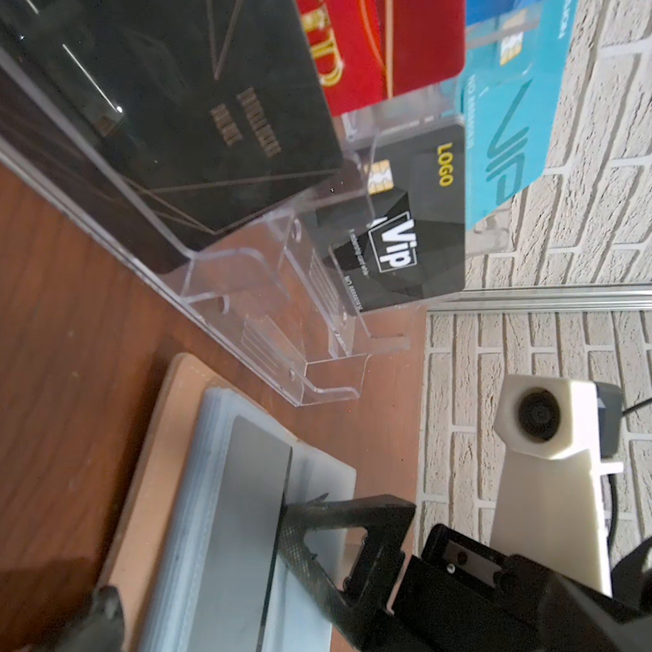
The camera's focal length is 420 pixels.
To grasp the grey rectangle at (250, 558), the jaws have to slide left.
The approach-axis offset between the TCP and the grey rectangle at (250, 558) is 3.6cm.
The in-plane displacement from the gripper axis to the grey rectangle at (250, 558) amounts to 2.6cm left and 2.8cm down.
